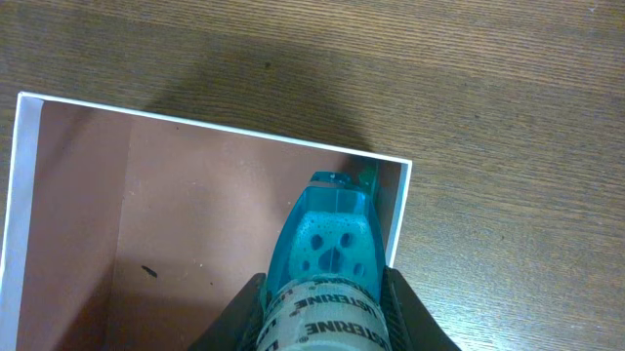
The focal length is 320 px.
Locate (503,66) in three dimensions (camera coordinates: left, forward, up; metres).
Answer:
(-0.143, 0.231, 0.080)

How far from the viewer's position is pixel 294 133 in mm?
240

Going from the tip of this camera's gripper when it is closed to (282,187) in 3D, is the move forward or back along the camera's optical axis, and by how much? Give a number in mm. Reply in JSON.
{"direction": "forward", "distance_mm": 148}

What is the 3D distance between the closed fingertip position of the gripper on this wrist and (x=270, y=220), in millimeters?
153

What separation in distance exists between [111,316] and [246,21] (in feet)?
0.847

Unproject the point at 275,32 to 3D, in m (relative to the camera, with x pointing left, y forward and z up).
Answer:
(0.025, 0.236, 0.106)

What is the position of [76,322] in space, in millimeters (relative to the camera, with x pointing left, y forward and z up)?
(162, 218, -103)

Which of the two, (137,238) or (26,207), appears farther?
(137,238)

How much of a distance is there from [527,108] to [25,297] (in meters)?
0.342

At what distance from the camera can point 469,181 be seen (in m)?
0.238

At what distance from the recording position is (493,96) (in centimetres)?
23.3

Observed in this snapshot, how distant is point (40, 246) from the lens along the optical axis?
0.574 feet

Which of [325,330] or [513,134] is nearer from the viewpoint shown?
[325,330]

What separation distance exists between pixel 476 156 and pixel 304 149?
0.129 meters

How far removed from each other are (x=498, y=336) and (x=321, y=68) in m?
0.249

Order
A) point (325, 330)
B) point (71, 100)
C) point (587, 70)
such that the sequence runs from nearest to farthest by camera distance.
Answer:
1. point (325, 330)
2. point (71, 100)
3. point (587, 70)

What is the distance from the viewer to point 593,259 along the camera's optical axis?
9.40 inches

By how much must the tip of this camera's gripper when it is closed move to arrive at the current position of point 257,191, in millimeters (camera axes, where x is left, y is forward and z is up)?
(40, 149, 22)

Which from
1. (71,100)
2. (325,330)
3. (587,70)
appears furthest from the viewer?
(587,70)

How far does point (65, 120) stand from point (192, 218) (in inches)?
4.22

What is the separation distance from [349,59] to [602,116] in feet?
0.627

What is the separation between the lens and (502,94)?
0.764 feet

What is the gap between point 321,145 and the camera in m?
0.156

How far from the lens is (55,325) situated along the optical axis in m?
0.197

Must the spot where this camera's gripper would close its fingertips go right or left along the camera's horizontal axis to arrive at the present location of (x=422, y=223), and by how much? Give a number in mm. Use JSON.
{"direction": "right", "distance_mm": 86}

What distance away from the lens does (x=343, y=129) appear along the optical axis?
0.239 metres
